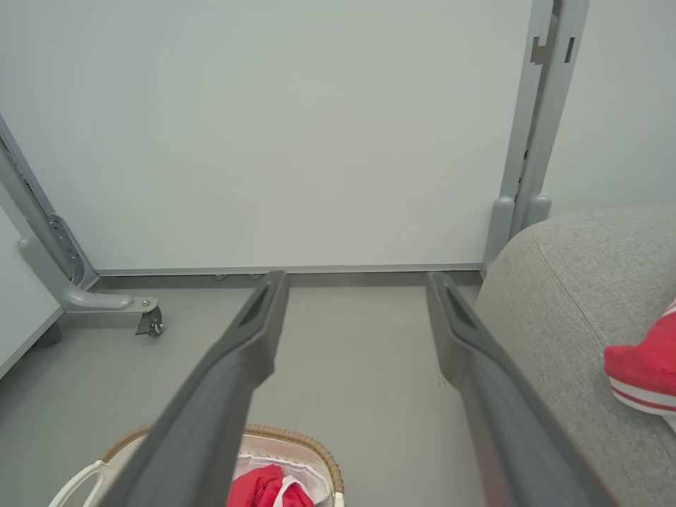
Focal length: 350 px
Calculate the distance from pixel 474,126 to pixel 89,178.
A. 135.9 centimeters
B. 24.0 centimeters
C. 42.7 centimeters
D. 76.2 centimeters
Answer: D.
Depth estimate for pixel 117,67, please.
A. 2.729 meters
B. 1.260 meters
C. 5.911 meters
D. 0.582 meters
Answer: D.
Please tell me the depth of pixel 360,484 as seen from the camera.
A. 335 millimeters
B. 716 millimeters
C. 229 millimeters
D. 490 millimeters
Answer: D.
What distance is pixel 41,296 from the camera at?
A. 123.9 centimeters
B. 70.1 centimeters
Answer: B.
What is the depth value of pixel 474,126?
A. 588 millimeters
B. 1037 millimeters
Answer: A.
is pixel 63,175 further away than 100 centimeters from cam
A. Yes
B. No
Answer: B.
